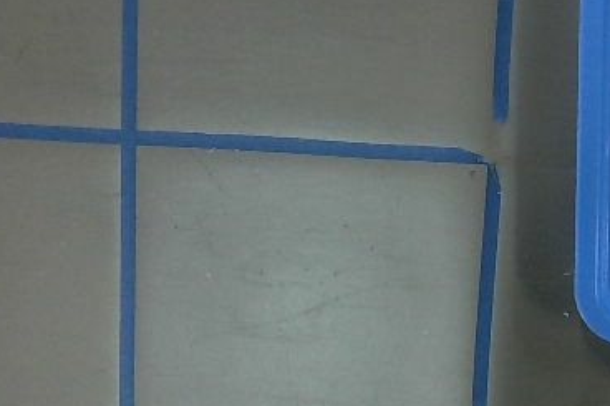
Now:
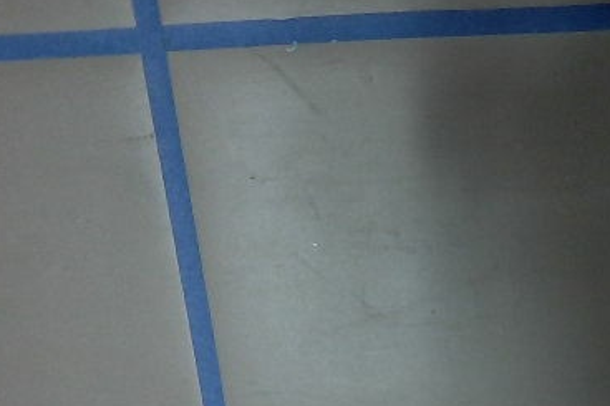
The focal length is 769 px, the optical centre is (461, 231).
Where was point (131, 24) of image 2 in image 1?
[118, 127]
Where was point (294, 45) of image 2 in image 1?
[213, 149]
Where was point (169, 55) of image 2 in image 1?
[138, 147]
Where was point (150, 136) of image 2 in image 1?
[117, 194]
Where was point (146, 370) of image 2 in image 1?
[86, 349]
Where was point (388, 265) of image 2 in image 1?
[254, 294]
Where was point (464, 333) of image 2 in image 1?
[300, 347]
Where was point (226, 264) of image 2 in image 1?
[150, 281]
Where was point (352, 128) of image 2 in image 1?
[242, 203]
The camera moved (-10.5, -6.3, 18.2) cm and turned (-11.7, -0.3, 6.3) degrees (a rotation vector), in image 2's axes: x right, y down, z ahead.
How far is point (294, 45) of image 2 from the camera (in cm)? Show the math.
Same point in image 1: (213, 149)
Lens distortion: small
Corrected for the turn = (213, 149) rotated by (11.7, 0.3, -6.3) degrees = (191, 14)
Parallax in x = 191 − 294 = -103 px
Pixels from centre = 191 − 461 = -270 px
Depth = (focal length × move right − pixels from centre × move ahead) / parallax = (769 × (-10.5) − (-270) × 18.2) / (-103) = (-8074.5 − (-4914)) / (-103) = -3160.5 / (-103) = 30.7 cm
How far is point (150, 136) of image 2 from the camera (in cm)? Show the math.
Same point in image 1: (117, 194)
Lens distortion: small
Corrected for the turn = (117, 194) rotated by (11.7, 0.3, -6.3) degrees = (102, 73)
Parallax in y = 73 − 136 = -63 px
Pixels from centre = 73 − 231 = -158 px
Depth = (focal length × move down − pixels from centre × move ahead) / parallax = (769 × (-6.3) − (-158) × 18.2) / (-63) = (-4844.7 − (-2875.6)) / (-63) = -1969.1 / (-63) = 31.3 cm
